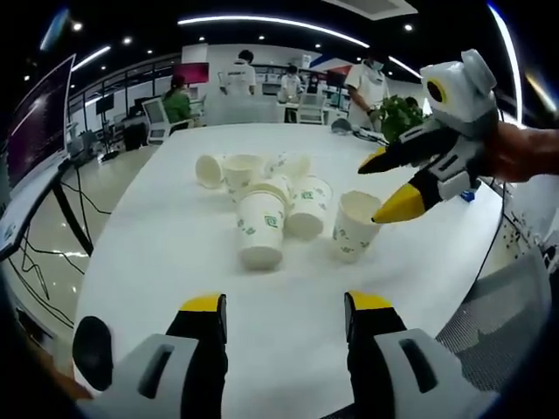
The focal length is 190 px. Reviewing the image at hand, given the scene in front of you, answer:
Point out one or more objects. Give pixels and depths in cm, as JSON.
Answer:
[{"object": "potted plant", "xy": [397, 113], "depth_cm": 61.0}, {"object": "white table", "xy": [166, 253], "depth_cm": 23.3}]

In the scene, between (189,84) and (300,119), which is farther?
(300,119)

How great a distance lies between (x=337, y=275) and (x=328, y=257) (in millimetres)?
32

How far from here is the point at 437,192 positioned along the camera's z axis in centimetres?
11.4

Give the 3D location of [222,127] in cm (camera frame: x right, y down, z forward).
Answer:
(-35.0, -47.2, 93.7)

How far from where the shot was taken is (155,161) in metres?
0.515

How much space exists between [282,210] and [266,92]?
5.143 metres

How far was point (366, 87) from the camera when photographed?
4.340ft

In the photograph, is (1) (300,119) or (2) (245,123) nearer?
(2) (245,123)

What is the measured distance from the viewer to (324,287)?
0.710ft

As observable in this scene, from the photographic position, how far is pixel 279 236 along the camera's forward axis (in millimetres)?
224

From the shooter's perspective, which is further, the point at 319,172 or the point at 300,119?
the point at 300,119

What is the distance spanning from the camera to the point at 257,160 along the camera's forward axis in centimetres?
32.0

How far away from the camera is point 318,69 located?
4.375 meters

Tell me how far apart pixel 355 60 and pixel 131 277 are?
23.172 feet

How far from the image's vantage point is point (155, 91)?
10.463 ft

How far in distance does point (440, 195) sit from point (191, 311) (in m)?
0.195

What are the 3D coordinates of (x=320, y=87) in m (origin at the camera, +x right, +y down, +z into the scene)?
(0.977, -3.226, 4.043)
